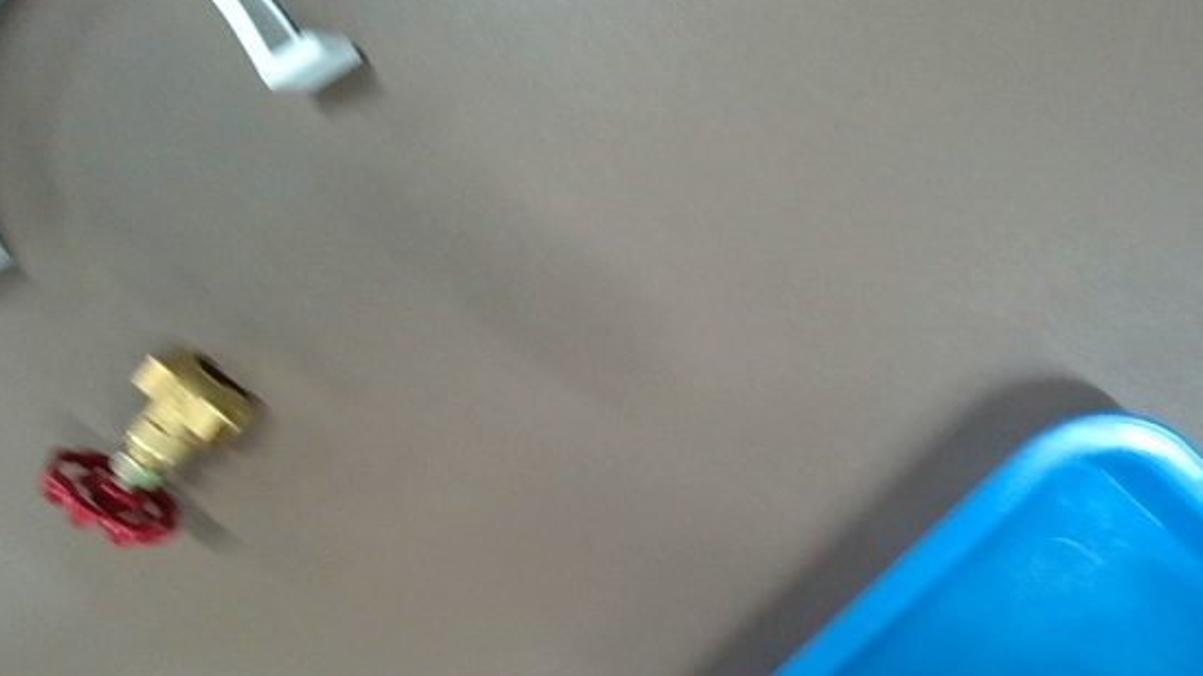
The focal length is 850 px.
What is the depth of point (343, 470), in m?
0.351
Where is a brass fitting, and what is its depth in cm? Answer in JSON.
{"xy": [198, 409], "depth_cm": 32.4}
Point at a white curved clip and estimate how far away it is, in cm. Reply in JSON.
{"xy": [290, 58], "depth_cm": 28.0}
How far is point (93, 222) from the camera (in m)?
0.332
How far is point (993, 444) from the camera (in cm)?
31.5
